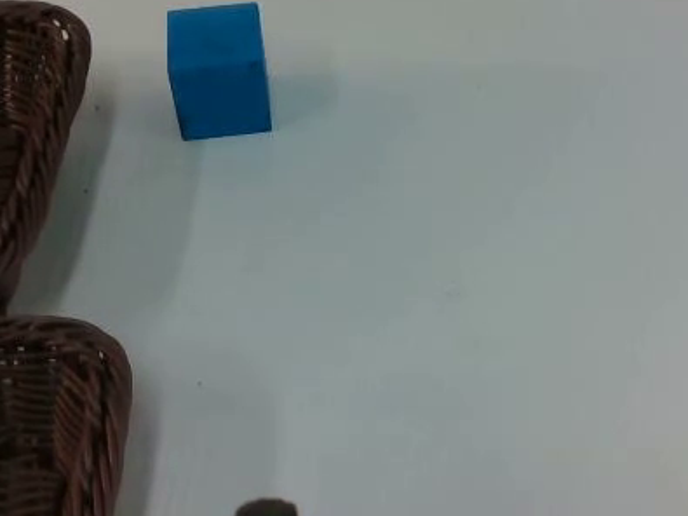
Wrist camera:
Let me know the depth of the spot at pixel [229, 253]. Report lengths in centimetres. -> 52.0 cm.
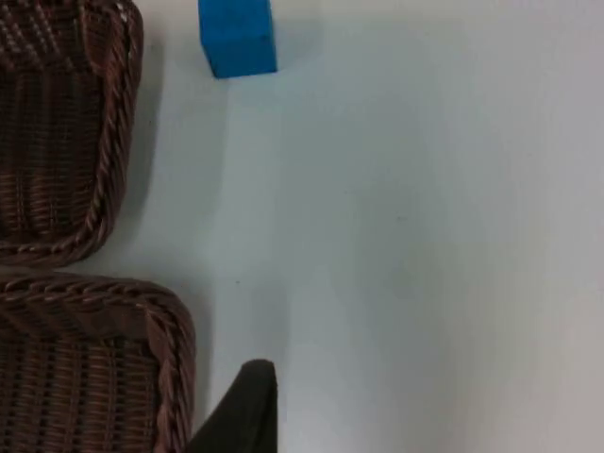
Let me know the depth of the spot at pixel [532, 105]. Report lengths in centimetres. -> 43.5 cm.
